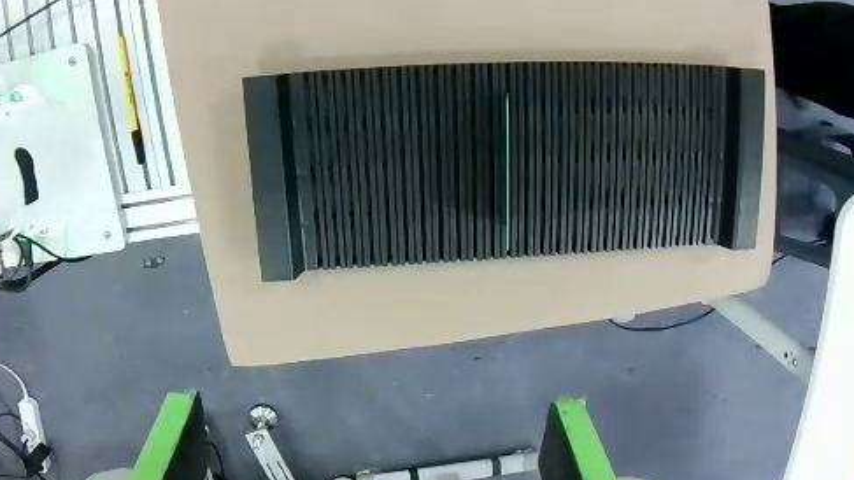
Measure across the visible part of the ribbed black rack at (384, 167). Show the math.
Real size ≈ 17.6 cm
Edges: (500, 64), (515, 256)
Size in pixels = √((515 − 500)² + (256 − 64)²) = 193 px
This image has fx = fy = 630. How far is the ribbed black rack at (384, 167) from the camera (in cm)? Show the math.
Distance = focal length × real size / size in pixels = 630 × 17.6 / 193 = 57.5 cm
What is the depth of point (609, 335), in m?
1.614
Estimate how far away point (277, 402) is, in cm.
164.6
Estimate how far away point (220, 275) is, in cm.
59.2
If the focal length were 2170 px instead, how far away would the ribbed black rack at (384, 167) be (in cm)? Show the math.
Distance = focal length × real size / size in pixels = 2170 × 17.6 / 193 = 197.9 cm
